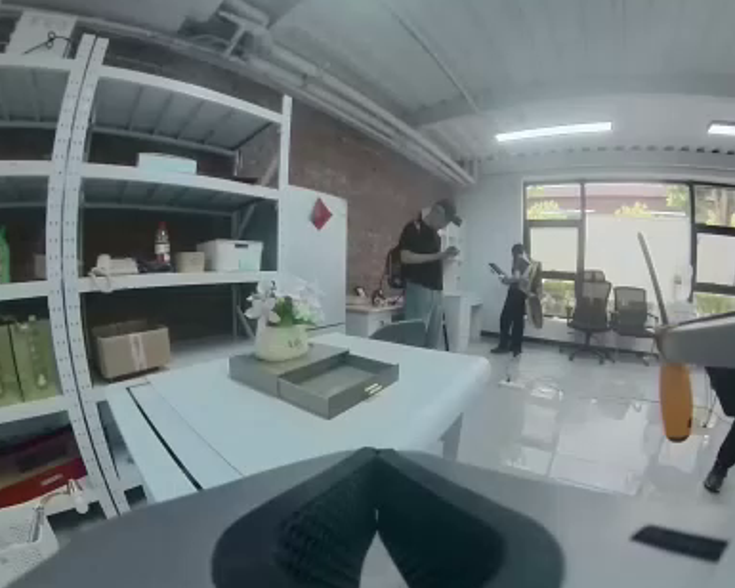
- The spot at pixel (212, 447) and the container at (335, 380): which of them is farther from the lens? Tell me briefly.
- The container at (335, 380), I'd say.
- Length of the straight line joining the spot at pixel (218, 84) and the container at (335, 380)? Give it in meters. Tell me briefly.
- Around 2.22 m, point to point.
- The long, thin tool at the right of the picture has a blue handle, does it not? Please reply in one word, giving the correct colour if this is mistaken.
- Orange
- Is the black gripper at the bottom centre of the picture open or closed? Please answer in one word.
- Closed
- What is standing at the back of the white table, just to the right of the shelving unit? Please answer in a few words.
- A vase of flowers
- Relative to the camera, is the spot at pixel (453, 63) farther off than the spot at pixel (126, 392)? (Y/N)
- Y
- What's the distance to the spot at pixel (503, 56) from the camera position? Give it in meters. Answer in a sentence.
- The spot at pixel (503, 56) sits about 2.00 m away.
